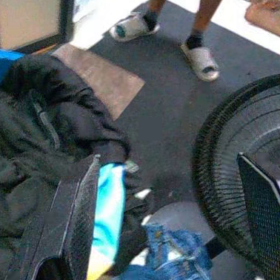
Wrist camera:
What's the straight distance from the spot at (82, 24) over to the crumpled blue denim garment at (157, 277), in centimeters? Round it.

96 cm

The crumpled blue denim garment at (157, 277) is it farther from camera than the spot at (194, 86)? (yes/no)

no

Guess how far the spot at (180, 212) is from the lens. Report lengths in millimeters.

837 mm

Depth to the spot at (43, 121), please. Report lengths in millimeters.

361 mm

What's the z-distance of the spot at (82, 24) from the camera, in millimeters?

1184 mm

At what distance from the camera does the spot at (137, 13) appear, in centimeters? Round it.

134 cm

